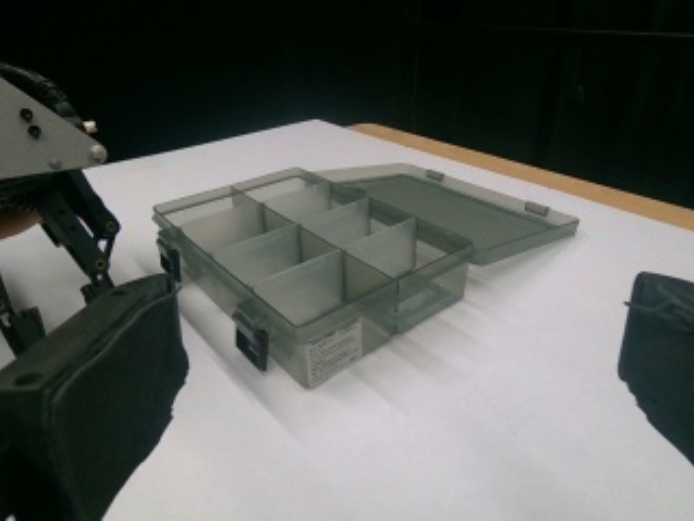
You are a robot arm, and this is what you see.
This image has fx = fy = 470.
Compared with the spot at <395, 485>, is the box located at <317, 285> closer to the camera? No.
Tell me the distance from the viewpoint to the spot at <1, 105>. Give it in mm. 194 millimeters.
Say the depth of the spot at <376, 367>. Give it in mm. 251 millimeters.
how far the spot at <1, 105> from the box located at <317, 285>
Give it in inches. 6.6 inches.
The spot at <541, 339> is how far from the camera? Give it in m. 0.268 meters.
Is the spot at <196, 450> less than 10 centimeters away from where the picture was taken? No.
